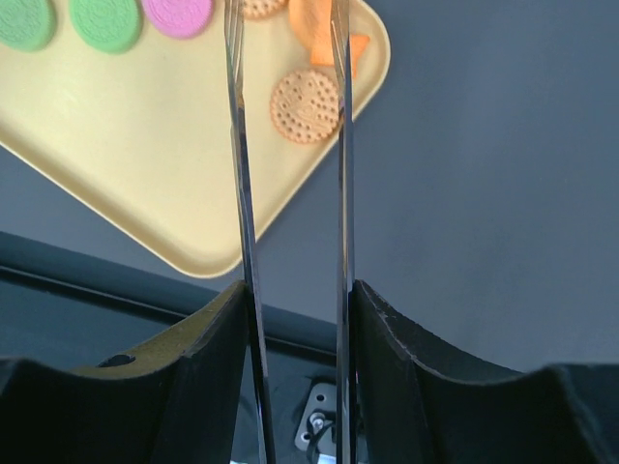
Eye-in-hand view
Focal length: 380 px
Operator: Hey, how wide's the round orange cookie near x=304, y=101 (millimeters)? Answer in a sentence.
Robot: The round orange cookie near x=304, y=101 is approximately 44 mm in width.
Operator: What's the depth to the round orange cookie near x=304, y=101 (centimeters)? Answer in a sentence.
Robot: The distance from the camera to the round orange cookie near x=304, y=101 is 24.9 cm.
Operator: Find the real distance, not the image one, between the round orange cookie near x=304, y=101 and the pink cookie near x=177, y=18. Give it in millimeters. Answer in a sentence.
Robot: In the real scene, the round orange cookie near x=304, y=101 and the pink cookie near x=177, y=18 are separated by 96 mm, point to point.
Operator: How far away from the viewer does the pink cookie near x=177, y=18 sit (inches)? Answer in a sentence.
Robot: The z-distance from the camera to the pink cookie near x=177, y=18 is 9.5 in.
